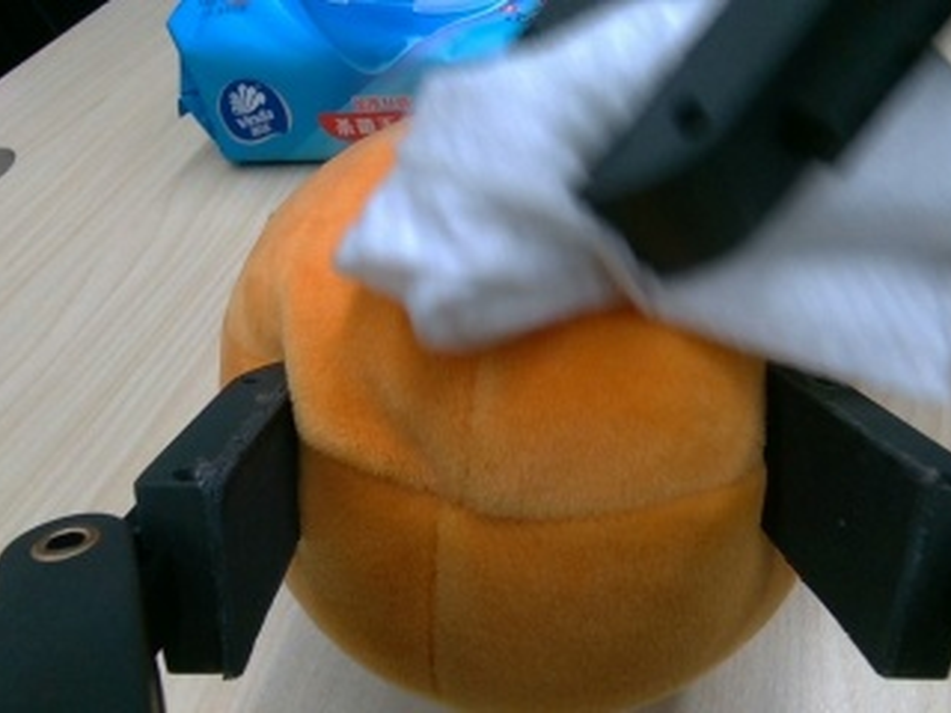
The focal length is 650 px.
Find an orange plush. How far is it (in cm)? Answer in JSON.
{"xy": [512, 491], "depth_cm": 7.4}
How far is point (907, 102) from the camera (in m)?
0.067
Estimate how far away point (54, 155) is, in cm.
35.5
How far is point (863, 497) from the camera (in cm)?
7.1
